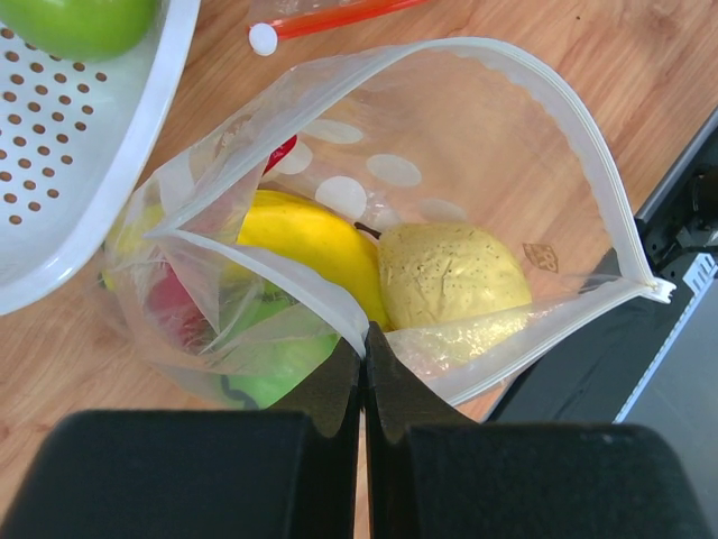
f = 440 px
Which has the larger distance to the camera, the spot at (434,454) or the spot at (690,349)? Answer: Looks like the spot at (690,349).
